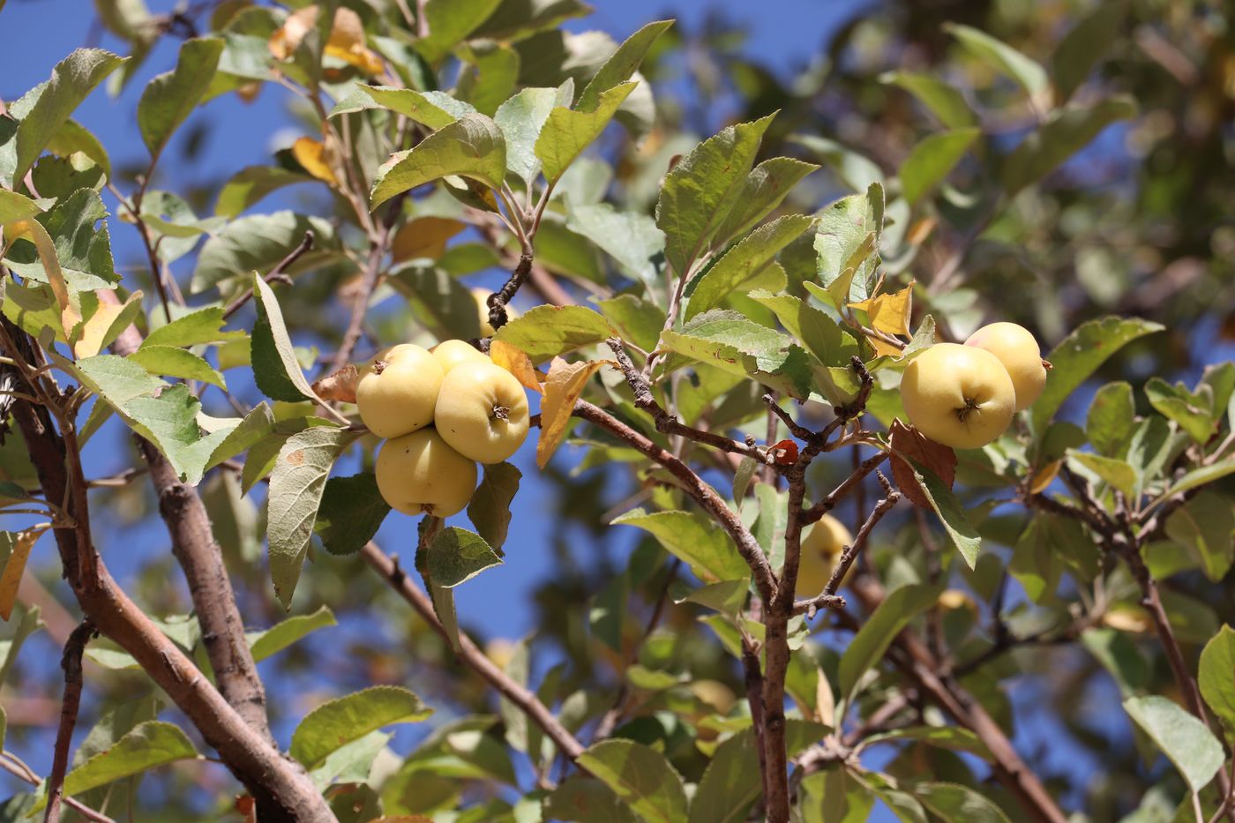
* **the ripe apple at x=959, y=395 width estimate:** 43 millimetres.
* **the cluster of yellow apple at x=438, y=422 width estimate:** 66 millimetres.
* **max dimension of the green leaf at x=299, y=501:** 70 millimetres.
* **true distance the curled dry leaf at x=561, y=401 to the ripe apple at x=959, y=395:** 152 millimetres.
